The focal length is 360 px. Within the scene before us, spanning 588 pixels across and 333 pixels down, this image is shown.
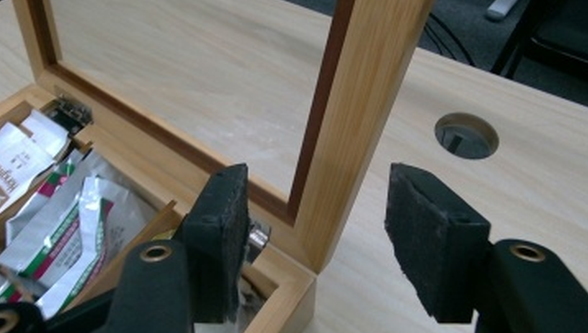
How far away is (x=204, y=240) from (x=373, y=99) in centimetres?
6.6

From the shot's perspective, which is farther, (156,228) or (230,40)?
(230,40)

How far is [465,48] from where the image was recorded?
132.6 centimetres

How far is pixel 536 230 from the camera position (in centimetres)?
24.5

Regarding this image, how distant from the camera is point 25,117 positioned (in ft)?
0.76

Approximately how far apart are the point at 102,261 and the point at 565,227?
0.29m

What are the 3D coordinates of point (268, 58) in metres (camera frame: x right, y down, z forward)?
(-0.026, -0.109, 0.357)

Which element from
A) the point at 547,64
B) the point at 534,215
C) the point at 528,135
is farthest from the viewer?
the point at 547,64

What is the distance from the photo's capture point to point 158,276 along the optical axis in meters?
0.06

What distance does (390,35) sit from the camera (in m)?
0.10

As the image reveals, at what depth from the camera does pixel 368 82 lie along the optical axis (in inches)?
4.18

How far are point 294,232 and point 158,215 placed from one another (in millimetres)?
70

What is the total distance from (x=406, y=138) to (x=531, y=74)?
1190mm

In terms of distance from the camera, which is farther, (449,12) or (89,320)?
(449,12)

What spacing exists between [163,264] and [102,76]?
347mm

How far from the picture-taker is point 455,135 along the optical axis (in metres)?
0.30

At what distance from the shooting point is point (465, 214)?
7.3 cm

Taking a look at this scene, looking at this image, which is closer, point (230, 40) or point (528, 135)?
point (528, 135)

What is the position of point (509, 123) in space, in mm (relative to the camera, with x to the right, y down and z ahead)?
(180, -36, 300)

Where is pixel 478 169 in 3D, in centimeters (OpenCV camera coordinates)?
(14.1, 0.2, 27.5)

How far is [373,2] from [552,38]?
0.82 meters

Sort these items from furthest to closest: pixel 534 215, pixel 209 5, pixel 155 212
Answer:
1. pixel 209 5
2. pixel 534 215
3. pixel 155 212

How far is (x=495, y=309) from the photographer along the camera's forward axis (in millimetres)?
67
